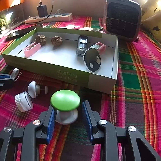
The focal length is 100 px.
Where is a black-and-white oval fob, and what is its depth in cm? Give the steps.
Pixel: (92, 62)
Edges: (87, 50), (97, 70)
Span in the image = √((97 − 87)² + (70 − 50)²) = 22 px
True span ≈ 4.0 cm
Distance = focal length × true span / span in the image = 100 × 4.0 / 22 = 18.2 cm
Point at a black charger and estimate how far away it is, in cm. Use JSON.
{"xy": [42, 11], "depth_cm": 40.9}
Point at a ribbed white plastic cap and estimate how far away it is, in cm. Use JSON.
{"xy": [23, 101], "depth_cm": 12.2}
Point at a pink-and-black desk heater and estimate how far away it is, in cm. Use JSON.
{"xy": [123, 18], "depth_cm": 21.0}
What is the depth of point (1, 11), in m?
0.389
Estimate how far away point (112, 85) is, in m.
0.128
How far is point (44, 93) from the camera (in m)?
0.156
